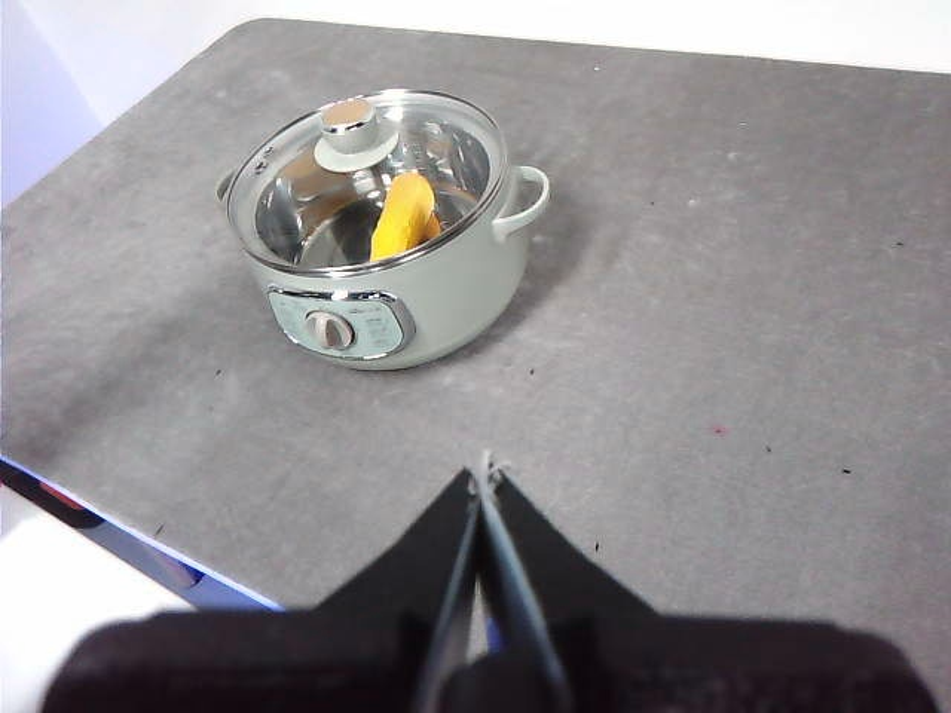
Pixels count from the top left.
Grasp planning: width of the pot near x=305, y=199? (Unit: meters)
That'd be about 0.224 meters.
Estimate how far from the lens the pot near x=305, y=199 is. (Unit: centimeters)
Estimated at 62.4 centimeters.
